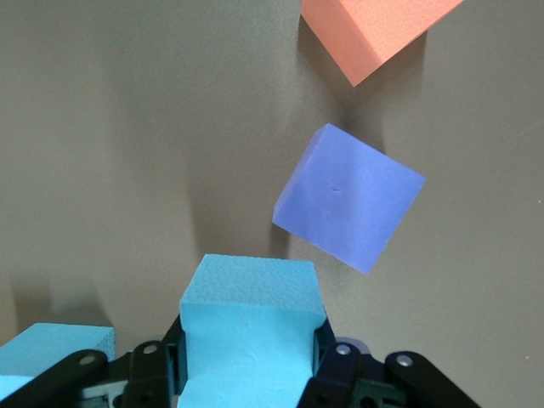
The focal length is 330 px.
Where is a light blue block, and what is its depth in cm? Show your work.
Location: (252, 310)
Edges: (185, 331), (313, 334)
Size in pixels = sqrt((313 - 185)^2 + (334 - 331)^2) = 128 px
True size: about 5.1 cm
Depth = focal length * true size / size in pixels = 330 * 5.1 / 128 = 13.1 cm
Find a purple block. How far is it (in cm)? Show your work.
Location: (344, 200)
Edges: (319, 247), (374, 150)
Size in pixels = sqrt((374 - 319)^2 + (247 - 150)^2) = 112 px
True size: about 5.9 cm
Depth = focal length * true size / size in pixels = 330 * 5.9 / 112 = 17.4 cm
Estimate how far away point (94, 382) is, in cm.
10.2
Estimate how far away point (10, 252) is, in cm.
24.3
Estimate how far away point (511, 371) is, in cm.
25.4
